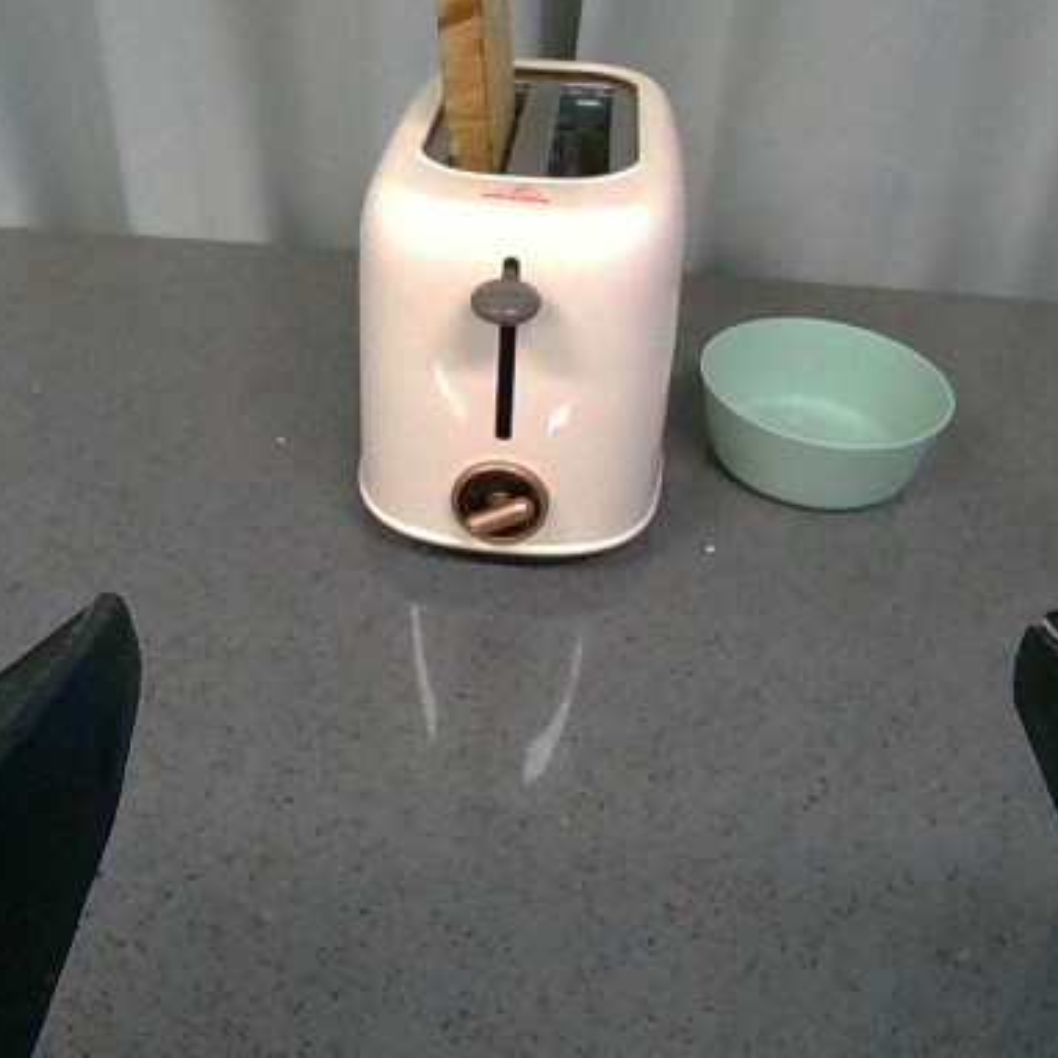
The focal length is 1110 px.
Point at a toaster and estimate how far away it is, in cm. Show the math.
Pixel: (522, 283)
Edges: (362, 298), (677, 316)
Size in the image = √((677 − 362)² + (316 − 298)²) = 316 px
Physical size ≈ 12.1 cm
Depth = focal length × physical size / size in the image = 1110 × 12.1 / 316 = 42.5 cm
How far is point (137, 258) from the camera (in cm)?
74.8
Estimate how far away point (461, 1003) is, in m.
0.32
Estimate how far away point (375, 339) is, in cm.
43.3
